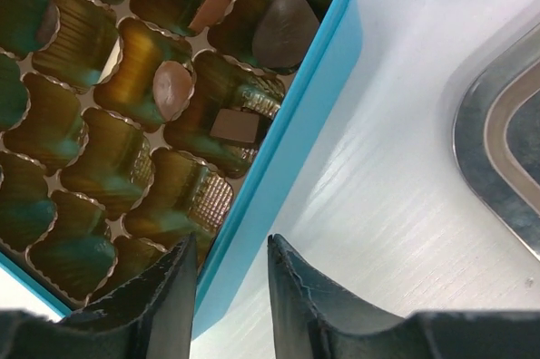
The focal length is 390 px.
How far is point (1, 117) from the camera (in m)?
0.21
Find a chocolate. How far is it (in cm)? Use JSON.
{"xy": [171, 82], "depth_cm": 17.8}
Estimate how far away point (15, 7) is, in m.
0.21
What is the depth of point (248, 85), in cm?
17.6
